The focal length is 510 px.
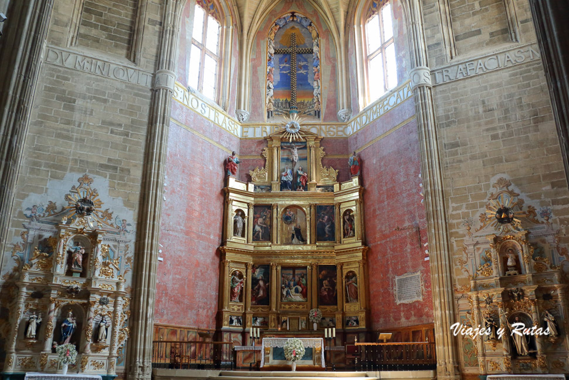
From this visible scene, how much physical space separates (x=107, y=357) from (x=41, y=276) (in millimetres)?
2635

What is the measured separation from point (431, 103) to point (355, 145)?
473cm

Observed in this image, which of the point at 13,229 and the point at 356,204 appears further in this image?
the point at 356,204

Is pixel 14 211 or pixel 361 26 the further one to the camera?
pixel 361 26

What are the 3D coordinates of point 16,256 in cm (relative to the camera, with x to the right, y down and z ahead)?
(-668, 167, 1263)

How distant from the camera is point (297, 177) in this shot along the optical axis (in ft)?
65.2

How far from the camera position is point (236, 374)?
13287mm

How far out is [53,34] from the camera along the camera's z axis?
15.0m

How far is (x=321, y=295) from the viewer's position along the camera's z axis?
1832 centimetres

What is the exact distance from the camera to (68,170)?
14.0 meters

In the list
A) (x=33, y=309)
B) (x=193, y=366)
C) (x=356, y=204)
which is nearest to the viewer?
(x=33, y=309)

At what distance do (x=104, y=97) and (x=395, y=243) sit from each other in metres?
10.3

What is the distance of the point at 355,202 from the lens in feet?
61.2

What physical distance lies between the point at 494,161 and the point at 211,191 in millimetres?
9592

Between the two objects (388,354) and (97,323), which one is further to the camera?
(388,354)

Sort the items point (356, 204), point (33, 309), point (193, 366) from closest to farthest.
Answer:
point (33, 309) < point (193, 366) < point (356, 204)

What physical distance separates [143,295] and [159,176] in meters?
3.49

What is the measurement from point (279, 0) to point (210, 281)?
12646 mm

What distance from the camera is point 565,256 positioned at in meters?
12.3

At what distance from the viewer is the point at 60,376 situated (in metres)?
11.7

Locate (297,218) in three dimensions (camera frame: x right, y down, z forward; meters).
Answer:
(0.48, 1.08, 19.40)

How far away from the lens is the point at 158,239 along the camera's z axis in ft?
47.7

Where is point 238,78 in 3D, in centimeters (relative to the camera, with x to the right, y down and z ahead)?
(-191, -460, 2104)
